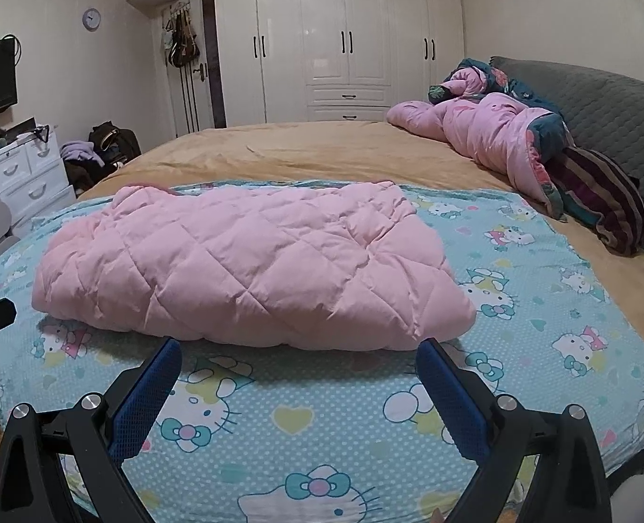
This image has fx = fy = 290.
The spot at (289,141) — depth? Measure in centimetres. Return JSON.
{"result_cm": 119.4}

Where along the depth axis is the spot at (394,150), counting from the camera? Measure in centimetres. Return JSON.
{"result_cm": 104.2}

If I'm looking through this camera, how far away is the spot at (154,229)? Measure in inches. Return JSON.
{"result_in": 12.1}

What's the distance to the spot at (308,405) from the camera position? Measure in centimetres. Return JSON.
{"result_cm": 23.9}

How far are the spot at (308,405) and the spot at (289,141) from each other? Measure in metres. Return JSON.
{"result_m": 1.166}

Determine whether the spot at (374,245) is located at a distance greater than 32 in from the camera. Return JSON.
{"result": false}

